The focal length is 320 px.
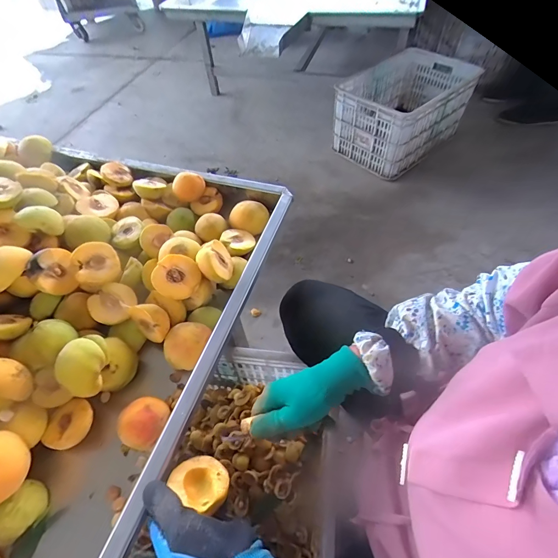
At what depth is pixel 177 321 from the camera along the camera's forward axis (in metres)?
0.48

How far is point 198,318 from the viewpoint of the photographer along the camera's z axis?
0.49 m

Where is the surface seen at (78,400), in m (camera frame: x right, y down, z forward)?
(-0.259, 0.156, 0.418)

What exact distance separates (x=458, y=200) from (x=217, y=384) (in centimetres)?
106.6

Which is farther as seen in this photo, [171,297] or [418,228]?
[418,228]

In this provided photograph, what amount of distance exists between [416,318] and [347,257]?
728 mm

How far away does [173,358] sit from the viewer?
0.45 meters

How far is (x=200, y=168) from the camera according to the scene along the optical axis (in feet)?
4.99

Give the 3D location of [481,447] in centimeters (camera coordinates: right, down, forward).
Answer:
(14.7, 12.2, 23.5)

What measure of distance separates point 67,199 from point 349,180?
1004mm

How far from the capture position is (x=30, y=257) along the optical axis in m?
0.45

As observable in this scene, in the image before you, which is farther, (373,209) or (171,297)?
(373,209)

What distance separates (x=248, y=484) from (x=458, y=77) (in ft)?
5.15

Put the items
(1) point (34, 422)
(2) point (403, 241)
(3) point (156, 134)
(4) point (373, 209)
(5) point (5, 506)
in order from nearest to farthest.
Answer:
(5) point (5, 506), (1) point (34, 422), (2) point (403, 241), (4) point (373, 209), (3) point (156, 134)

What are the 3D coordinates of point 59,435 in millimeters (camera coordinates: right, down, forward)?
(-267, 191, 393)

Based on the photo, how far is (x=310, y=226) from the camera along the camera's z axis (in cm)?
114.5

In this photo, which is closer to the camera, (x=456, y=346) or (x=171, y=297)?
(x=456, y=346)

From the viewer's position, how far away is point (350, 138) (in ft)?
4.28

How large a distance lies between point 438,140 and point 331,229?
0.66 m

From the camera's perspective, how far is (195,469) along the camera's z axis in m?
0.36

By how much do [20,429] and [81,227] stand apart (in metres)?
0.29

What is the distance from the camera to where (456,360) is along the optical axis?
0.38m

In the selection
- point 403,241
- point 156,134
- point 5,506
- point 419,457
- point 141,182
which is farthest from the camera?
point 156,134
